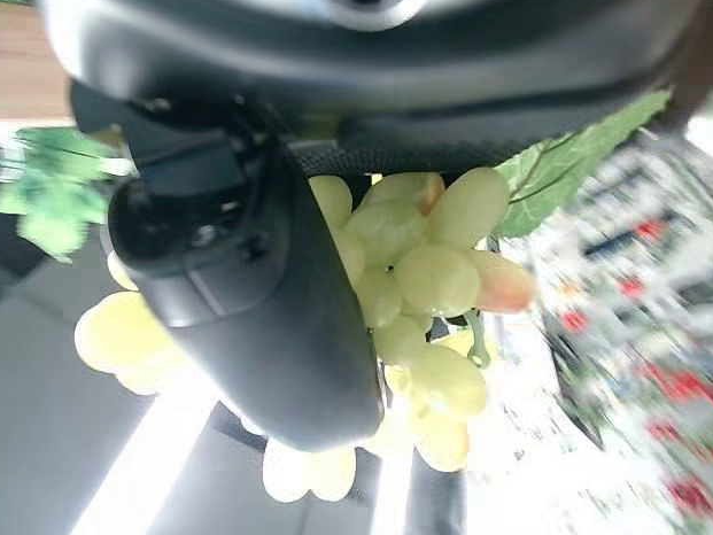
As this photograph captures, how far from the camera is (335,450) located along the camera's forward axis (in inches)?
3.75

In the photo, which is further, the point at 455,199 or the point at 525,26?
the point at 455,199

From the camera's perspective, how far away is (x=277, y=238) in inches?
2.38

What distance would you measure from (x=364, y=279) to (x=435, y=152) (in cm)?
3.8

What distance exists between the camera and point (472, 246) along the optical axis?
0.107 meters

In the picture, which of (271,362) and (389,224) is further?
(389,224)

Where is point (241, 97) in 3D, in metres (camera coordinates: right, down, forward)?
(-0.018, -0.026, 0.054)

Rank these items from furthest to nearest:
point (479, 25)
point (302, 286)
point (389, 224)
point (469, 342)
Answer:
point (469, 342), point (389, 224), point (302, 286), point (479, 25)

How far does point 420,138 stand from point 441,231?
0.139 ft

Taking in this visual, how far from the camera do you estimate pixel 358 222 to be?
0.104m

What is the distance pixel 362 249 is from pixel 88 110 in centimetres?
6.5

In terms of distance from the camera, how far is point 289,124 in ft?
0.199

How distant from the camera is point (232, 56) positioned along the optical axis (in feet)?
0.156

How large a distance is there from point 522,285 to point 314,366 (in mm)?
74

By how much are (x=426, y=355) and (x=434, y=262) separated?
0.028 meters

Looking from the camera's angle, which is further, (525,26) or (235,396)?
(235,396)

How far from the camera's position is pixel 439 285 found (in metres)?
0.098

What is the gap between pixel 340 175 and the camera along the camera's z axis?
0.361ft

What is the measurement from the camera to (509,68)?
0.050 metres

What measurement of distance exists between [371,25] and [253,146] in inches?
0.96

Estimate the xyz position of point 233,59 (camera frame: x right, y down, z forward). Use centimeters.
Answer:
(-1.7, -2.8, 4.8)

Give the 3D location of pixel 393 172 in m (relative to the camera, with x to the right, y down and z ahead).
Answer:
(0.011, -0.029, 0.108)

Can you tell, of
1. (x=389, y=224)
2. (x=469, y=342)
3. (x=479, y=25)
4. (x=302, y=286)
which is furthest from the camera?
(x=469, y=342)
